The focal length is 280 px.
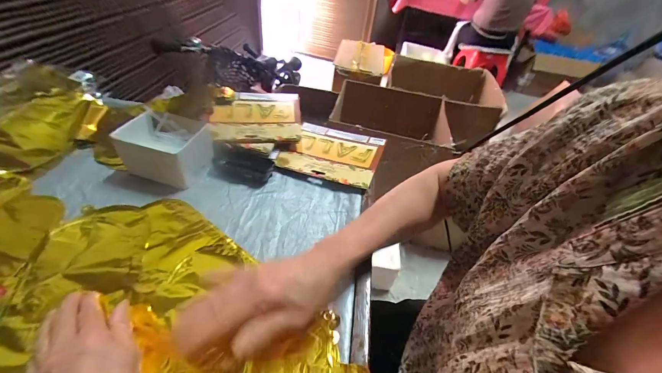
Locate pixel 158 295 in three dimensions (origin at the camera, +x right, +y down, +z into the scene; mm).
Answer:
(-215, 136, 351)

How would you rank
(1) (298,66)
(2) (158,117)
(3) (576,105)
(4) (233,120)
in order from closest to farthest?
(3) (576,105), (2) (158,117), (4) (233,120), (1) (298,66)

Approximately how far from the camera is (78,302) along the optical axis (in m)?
0.318

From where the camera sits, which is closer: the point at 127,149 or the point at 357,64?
the point at 127,149

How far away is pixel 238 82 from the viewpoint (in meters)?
1.111

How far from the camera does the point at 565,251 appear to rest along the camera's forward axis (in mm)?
187

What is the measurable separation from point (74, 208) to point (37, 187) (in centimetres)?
8.6

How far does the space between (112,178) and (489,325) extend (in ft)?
1.905

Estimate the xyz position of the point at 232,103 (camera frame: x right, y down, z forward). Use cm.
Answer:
(-21.0, -17.5, 59.6)

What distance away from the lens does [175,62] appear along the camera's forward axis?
948 millimetres

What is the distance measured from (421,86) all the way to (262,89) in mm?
915

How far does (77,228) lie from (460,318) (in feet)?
1.650

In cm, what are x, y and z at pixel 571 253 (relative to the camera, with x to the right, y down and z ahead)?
(15.8, 4.4, 18.4)

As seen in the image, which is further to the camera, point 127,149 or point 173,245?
point 127,149

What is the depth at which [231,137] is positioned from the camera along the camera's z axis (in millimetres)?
537

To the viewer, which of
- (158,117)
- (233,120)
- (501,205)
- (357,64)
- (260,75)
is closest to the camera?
(501,205)

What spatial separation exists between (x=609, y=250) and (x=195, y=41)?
3.667ft

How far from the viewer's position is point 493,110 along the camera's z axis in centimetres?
125.1

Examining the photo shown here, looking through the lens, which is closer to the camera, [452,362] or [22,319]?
[452,362]

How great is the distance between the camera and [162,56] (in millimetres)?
919

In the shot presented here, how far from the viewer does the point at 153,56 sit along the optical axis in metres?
0.913

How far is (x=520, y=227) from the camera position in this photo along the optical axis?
258 millimetres

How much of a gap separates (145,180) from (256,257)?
25.8 centimetres
